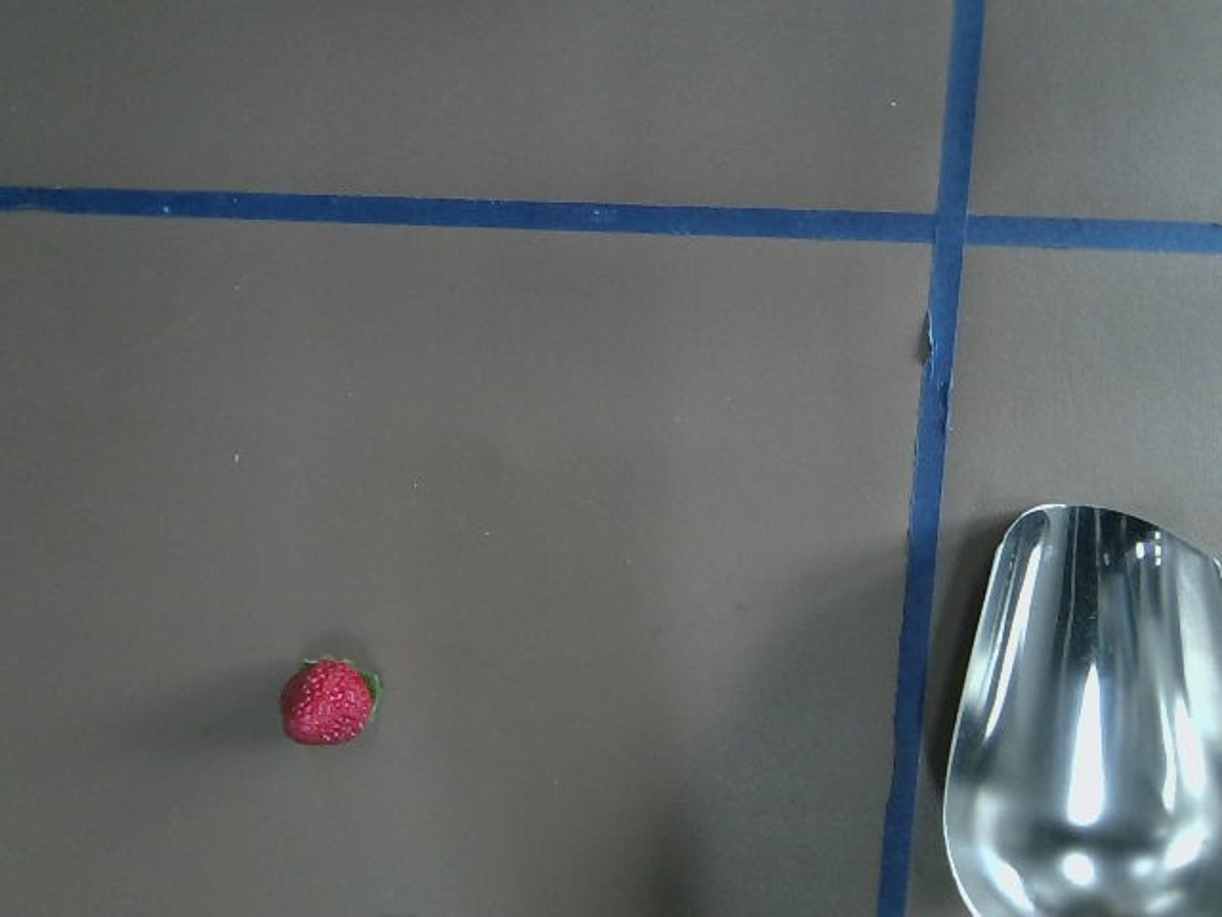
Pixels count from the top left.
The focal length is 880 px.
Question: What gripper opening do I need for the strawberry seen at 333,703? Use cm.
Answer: A gripper closing on the strawberry seen at 333,703 needs an opening of about 3.3 cm.

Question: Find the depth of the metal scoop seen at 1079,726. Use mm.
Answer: The metal scoop seen at 1079,726 has a depth from the camera of 293 mm.

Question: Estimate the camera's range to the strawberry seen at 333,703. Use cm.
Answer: From the lens, the strawberry seen at 333,703 is about 31.7 cm away.

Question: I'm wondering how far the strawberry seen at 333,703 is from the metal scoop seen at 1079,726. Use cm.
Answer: distance from the metal scoop seen at 1079,726 to the strawberry seen at 333,703 is roughly 25.7 cm

